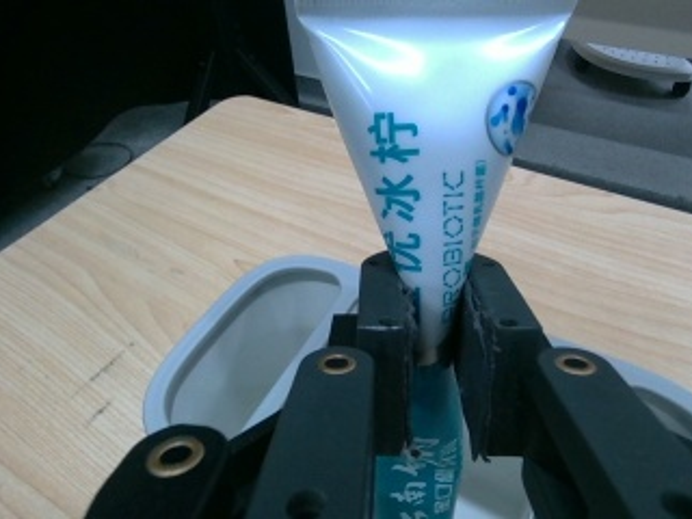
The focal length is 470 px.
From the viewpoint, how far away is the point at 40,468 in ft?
0.795

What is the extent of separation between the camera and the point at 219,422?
15.6 cm

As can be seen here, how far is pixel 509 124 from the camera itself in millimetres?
71

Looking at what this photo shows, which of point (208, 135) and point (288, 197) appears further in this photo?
point (208, 135)

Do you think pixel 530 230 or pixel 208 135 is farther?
pixel 208 135

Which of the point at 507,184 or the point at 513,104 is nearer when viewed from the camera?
the point at 513,104

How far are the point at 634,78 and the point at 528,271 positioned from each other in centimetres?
167.2

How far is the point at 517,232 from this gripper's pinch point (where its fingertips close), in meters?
0.232

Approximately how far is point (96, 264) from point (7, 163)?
1180 mm

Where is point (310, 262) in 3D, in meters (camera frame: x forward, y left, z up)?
(0.164, 0.012, -0.001)

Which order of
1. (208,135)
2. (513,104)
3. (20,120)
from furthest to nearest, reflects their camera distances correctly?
(20,120) → (208,135) → (513,104)

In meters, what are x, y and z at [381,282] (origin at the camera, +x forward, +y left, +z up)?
(0.090, -0.007, -0.004)

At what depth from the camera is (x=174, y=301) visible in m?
0.310

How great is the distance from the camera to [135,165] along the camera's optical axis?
42.0cm

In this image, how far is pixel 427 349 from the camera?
93 mm

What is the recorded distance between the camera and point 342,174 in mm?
382

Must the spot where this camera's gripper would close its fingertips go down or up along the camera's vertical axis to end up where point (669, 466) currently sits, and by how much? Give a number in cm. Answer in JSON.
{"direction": "down", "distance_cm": 1.6}

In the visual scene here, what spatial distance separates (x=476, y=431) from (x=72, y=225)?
1.230 ft

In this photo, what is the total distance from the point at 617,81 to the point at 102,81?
1632mm

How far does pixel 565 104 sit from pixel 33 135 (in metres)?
1.552

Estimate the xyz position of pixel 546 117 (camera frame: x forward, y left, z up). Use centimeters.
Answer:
(144.3, -63.7, 45.1)

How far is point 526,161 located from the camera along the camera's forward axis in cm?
130.2

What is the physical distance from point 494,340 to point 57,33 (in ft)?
4.780

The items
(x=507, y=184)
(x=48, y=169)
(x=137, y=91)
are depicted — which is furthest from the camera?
(x=137, y=91)

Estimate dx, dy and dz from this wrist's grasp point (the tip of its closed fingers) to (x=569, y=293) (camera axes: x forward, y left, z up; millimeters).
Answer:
(168, -120, -14)

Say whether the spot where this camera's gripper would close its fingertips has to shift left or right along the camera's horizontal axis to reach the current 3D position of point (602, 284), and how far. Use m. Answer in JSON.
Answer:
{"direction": "right", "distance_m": 0.142}

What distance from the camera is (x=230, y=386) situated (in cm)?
16.2
